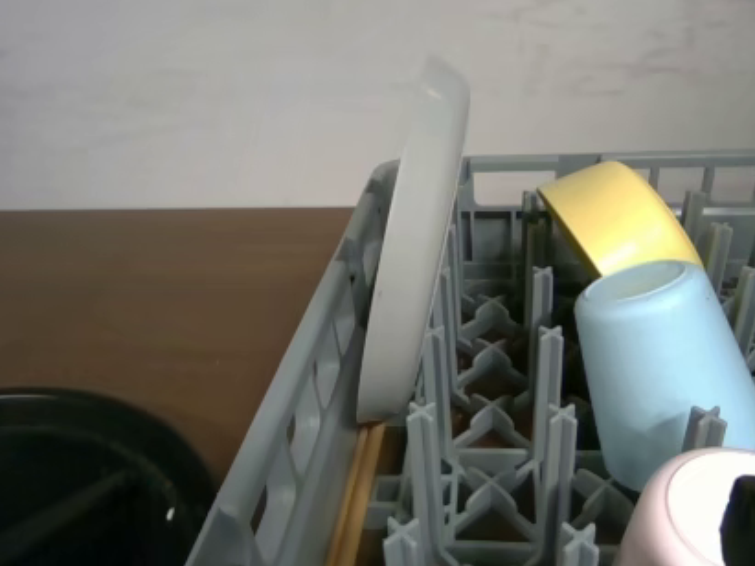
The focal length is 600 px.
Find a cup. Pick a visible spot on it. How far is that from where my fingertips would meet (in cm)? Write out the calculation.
Where the fingertips would meet: pixel (434, 503), depth ≈ 9.5 cm
Cup: pixel (664, 359), depth ≈ 24.7 cm
Forward = object depth - fingertip depth = 24.7 - 9.5 = 15.2 cm
Right of the fingertips ≈ 9.5 cm
Down from the fingertips ≈ -0.4 cm
Straight-line distance = sqrt(forward^2 + right^2 + down^2) = sqrt(15.2^2 + 9.5^2 + (-0.4)^2) = 17.9 cm
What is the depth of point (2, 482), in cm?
32.8
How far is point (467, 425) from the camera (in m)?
0.34
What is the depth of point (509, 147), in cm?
59.7
